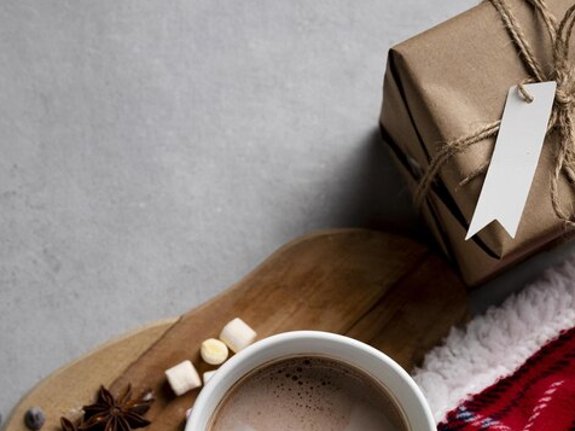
More than 3 centimetres wide: is that true of the white paper gift tag at (513,158)?
A. Yes
B. No
B.

Need to know how long the white paper gift tag at (513,158) is before moving on.
A. 6.4 centimetres
B. 4.2 centimetres
C. 2.7 centimetres
A.

